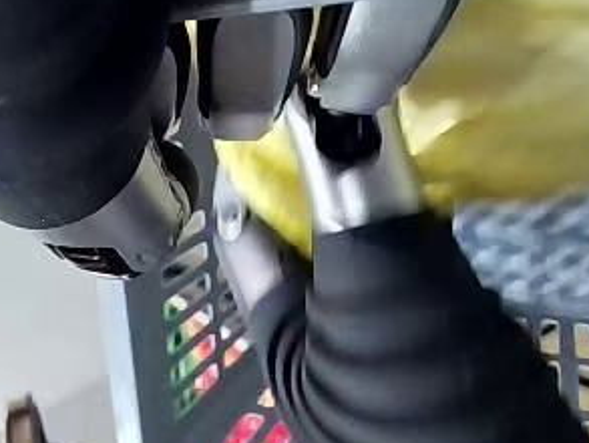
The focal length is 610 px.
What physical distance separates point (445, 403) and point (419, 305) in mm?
24

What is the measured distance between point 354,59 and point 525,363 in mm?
101

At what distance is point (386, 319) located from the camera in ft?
0.542

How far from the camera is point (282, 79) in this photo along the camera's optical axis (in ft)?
0.349

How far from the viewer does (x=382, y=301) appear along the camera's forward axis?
0.544 ft

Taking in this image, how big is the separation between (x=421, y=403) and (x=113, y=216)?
10.2cm

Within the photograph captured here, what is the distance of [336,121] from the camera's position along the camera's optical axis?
15.8cm

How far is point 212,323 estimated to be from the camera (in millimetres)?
298

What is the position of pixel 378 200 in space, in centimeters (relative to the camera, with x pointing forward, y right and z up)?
(16.8, 2.1, 0.6)

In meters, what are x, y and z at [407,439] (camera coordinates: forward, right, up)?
(0.166, 0.027, -0.055)

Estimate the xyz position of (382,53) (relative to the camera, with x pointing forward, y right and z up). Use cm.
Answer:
(10.5, 1.4, 2.8)

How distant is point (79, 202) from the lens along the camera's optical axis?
0.079 m

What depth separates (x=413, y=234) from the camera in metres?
0.171

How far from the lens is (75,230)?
8.9 cm

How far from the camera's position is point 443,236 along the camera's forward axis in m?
0.176
